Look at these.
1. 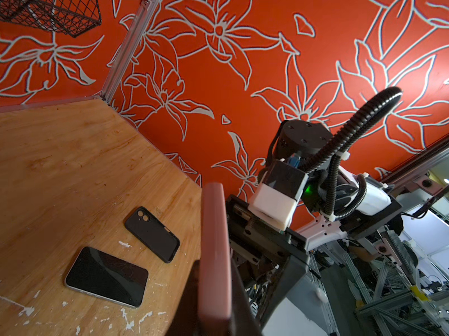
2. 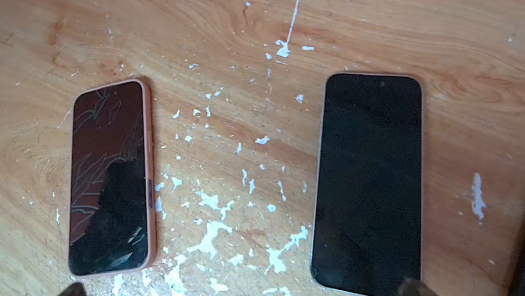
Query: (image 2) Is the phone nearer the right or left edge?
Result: right
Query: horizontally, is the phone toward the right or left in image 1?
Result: left
